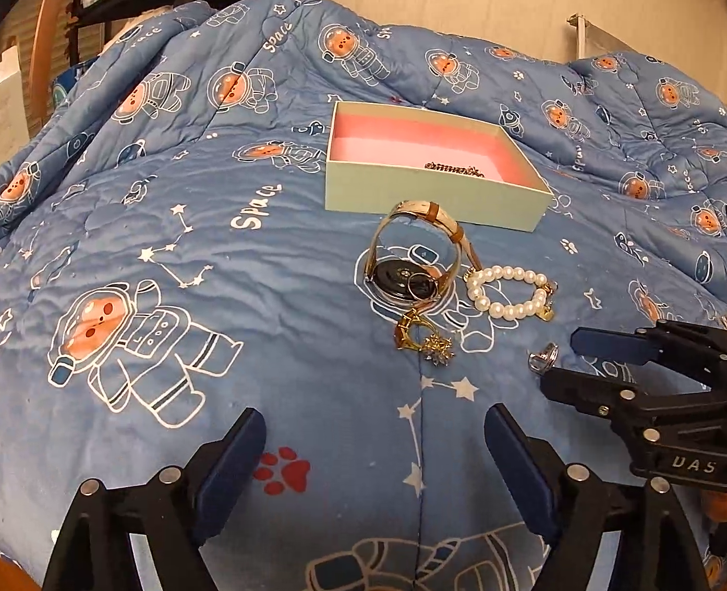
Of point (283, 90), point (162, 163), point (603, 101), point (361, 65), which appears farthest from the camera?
point (603, 101)

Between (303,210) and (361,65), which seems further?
(361,65)

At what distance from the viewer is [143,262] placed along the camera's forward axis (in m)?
0.183

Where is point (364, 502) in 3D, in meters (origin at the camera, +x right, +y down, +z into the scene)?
(0.000, 0.075, 0.099)

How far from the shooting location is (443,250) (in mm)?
237

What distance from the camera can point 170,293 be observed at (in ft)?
0.542

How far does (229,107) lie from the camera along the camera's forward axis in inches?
14.43

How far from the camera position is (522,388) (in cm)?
14.8

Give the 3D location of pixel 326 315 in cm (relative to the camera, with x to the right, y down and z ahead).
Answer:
(-1.9, 1.0, 16.9)

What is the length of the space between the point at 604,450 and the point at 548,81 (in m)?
0.699

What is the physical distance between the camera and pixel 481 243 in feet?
0.813

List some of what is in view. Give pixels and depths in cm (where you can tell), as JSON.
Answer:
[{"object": "pearl bracelet", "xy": [508, 294]}, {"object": "blue astronaut quilt", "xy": [168, 282], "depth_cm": 17.1}, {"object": "silver ring", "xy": [542, 358]}, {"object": "gold ring", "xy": [420, 335]}, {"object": "brown strap", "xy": [452, 228], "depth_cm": 16.5}]

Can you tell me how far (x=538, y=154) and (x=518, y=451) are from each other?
0.593 metres

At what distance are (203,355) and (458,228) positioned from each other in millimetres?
147

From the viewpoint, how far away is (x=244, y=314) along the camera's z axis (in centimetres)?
16.1

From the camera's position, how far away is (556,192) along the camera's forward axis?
0.340 metres

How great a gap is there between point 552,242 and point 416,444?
0.242 m

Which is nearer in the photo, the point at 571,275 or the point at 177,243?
the point at 177,243
